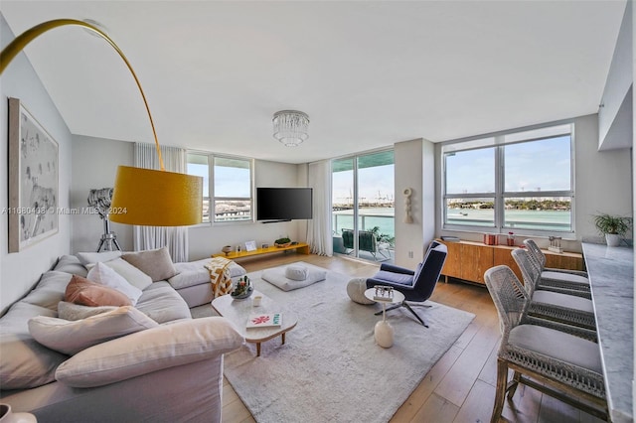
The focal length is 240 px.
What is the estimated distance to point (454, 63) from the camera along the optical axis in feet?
6.07

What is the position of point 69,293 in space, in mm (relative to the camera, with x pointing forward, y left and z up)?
(1666, 1765, -581)

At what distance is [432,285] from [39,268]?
374cm

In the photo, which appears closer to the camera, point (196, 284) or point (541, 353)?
point (541, 353)

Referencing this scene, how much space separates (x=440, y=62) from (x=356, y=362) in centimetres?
253

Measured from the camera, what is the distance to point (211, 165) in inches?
198

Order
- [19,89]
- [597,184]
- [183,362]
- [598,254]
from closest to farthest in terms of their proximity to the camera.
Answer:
[183,362]
[19,89]
[598,254]
[597,184]

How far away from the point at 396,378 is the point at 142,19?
297 cm

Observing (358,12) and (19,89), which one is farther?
(19,89)

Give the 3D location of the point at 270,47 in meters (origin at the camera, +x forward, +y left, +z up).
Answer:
(1.66, 0.33, 1.16)

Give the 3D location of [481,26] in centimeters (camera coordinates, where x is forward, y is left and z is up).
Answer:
(148, -103, 117)

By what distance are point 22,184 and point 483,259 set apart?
4.93 meters

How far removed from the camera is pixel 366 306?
301 centimetres

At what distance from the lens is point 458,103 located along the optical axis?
2.61 m

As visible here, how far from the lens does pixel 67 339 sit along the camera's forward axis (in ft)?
3.68

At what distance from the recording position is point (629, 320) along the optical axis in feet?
3.43

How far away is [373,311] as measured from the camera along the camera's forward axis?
9.41 ft

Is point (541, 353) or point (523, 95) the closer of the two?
point (541, 353)

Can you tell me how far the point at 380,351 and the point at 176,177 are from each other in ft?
7.04

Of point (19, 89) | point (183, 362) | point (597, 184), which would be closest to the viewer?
point (183, 362)

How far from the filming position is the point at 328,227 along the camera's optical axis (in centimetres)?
586

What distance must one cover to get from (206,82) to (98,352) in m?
2.09

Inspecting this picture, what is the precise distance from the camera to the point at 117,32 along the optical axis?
150cm
